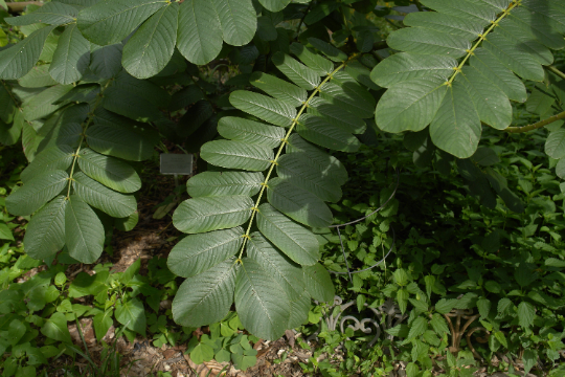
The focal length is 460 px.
Question: So is the thin green stalk at x=281, y=148 further from the camera than 71 inches, would you say? True or false?
Answer: false

Question: How far into the scene is the green leaflet at x=411, y=68, counting from the camera?
Answer: 25.3 inches

Question: Depth of the drooping leaf at x=261, y=301 from the viewer?
Answer: 25.6 inches

